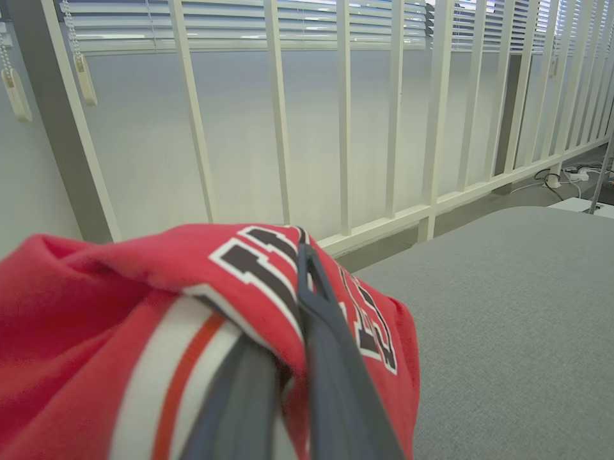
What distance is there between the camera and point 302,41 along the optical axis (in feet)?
2.46

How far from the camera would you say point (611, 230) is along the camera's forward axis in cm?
53.3

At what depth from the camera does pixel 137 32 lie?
573 mm

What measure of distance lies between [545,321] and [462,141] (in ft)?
3.35

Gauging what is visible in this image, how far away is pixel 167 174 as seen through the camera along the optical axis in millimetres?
727

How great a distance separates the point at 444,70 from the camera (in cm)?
96.4

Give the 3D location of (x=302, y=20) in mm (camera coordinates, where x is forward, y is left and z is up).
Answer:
(733, 9, 496)

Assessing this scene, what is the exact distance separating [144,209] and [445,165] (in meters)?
1.07

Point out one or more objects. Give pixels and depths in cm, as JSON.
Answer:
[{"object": "white railing", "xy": [345, 128], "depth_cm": 82.8}, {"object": "grey seat", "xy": [543, 319], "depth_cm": 35.8}]

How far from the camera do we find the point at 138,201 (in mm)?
704

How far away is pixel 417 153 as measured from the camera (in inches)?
43.70

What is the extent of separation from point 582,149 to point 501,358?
213.6 centimetres

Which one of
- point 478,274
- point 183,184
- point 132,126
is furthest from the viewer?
point 183,184

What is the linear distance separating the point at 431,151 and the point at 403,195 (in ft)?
0.56

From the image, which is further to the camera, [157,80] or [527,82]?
[527,82]

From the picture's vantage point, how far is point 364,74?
0.89 m

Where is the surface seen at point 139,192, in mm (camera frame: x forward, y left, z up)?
(701, 389, 87)

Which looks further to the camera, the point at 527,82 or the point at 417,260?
the point at 527,82
